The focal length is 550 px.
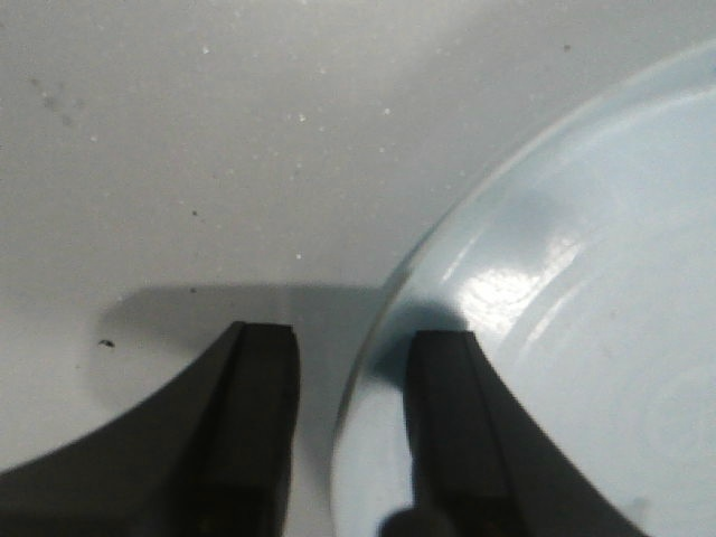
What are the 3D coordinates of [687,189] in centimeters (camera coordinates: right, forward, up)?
(6.7, 11.4, 1.1)

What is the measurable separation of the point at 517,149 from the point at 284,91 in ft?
0.152

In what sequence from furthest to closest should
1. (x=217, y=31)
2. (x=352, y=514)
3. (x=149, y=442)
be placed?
1. (x=352, y=514)
2. (x=217, y=31)
3. (x=149, y=442)

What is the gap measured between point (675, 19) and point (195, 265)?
105 mm

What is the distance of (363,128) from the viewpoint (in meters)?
0.107

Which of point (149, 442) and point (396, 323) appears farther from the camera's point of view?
point (396, 323)

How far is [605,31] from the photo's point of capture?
10.4cm

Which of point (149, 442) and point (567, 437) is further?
point (567, 437)

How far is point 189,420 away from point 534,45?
0.291ft

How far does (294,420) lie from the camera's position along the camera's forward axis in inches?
4.12

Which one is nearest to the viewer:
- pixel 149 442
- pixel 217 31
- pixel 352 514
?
pixel 149 442

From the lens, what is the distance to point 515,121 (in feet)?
0.353

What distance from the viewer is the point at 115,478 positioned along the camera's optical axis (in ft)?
0.214

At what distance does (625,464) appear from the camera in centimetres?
13.4

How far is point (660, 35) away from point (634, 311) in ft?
0.187

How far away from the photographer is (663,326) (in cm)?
12.3

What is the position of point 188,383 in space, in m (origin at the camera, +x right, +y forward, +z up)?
(-0.028, 0.089, -0.023)

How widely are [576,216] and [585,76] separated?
2.7cm

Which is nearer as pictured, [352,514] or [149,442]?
[149,442]

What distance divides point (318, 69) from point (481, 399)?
2.60 inches

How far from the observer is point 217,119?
4.11 inches

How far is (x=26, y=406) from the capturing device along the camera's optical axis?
0.400ft

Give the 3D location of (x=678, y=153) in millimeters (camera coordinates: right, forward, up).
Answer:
(64, 111, 18)
